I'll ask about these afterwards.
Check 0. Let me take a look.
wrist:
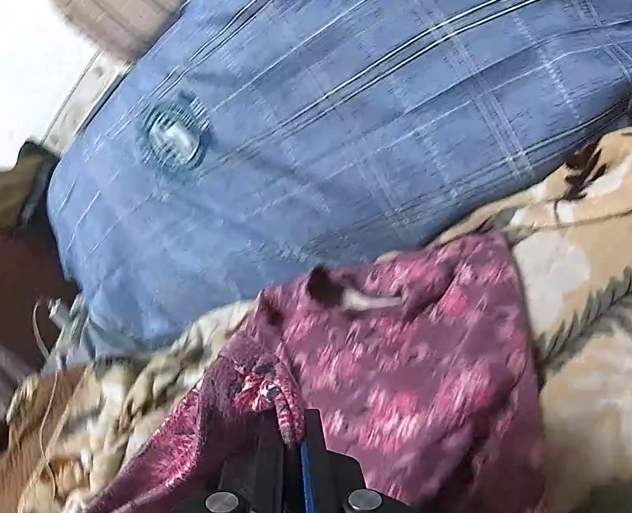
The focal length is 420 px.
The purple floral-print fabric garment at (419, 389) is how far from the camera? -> About 290 millimeters
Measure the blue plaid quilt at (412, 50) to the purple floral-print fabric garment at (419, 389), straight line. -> About 315 millimeters
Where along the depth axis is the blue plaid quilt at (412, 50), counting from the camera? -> About 369 millimeters
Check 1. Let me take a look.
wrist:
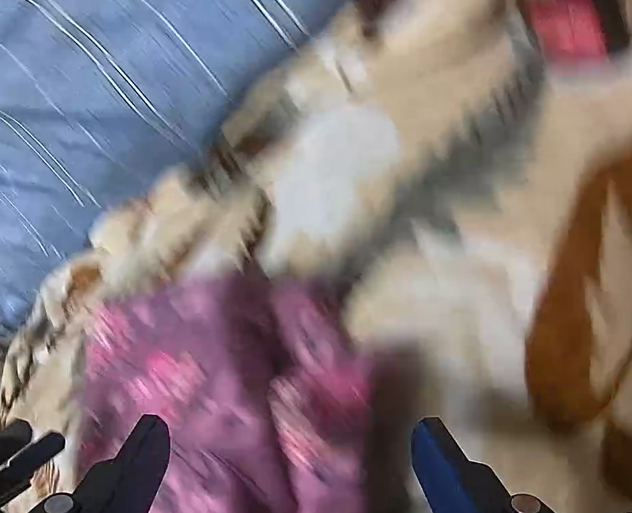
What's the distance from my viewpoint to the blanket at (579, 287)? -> About 122 millimeters
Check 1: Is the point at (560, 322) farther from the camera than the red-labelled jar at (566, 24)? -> No
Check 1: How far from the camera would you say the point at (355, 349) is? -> About 164 millimeters
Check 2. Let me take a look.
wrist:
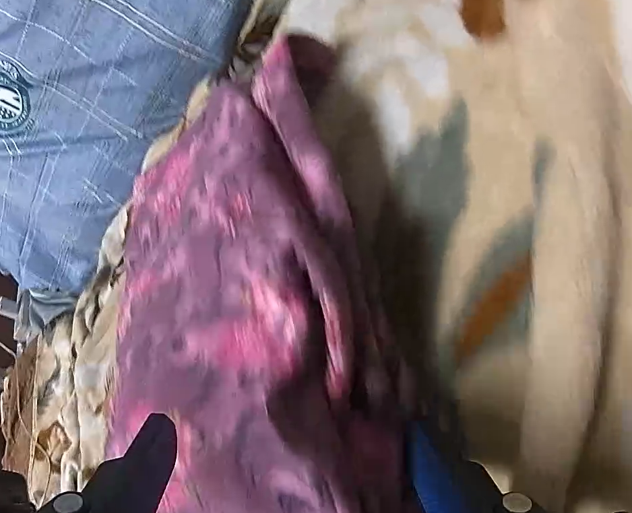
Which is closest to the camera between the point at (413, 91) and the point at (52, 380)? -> The point at (413, 91)
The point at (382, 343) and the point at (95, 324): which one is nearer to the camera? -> The point at (382, 343)
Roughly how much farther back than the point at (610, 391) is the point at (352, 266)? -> About 52 millimeters
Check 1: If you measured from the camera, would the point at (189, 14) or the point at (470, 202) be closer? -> The point at (470, 202)
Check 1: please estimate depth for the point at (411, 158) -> About 209 millimeters
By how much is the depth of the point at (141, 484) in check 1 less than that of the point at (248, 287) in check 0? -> 512 millimeters
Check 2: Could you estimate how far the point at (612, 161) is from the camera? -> About 82 millimeters
